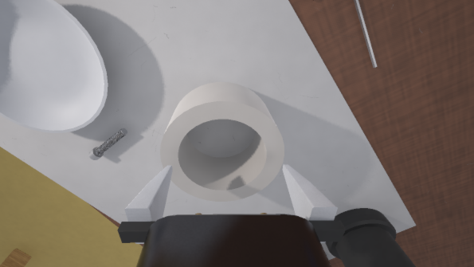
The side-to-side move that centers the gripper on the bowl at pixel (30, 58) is 175 millimeters left.
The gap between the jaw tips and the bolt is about 135 millimeters.
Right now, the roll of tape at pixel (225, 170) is 53 millimeters from the gripper tips.
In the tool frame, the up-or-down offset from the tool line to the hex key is 116 millimeters up.
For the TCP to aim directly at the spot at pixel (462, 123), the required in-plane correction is 256 millimeters right and 6 millimeters up.
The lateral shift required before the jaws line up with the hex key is 108 millimeters right.
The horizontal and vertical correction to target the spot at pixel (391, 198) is 219 millimeters right and 105 millimeters down.
